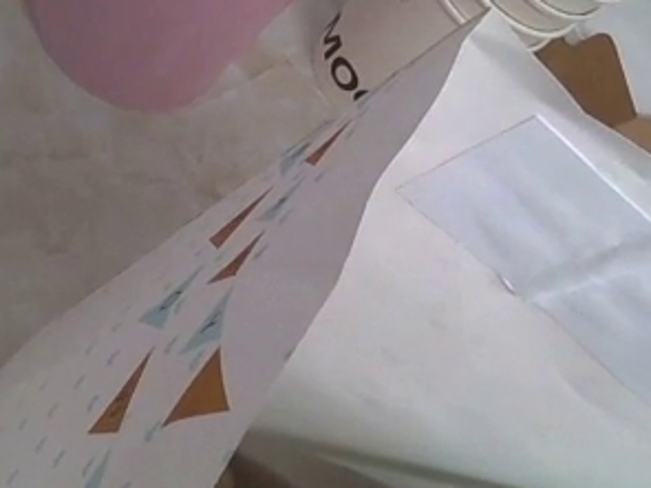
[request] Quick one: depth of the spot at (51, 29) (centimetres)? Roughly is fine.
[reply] 39cm
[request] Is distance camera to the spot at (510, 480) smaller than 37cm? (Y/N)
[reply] Y
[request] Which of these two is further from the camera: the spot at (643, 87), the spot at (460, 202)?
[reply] the spot at (643, 87)
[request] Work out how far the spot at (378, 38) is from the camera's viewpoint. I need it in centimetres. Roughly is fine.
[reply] 44cm
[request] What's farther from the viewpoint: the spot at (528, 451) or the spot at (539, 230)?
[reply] the spot at (528, 451)
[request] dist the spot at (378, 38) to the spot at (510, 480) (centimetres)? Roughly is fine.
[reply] 24cm
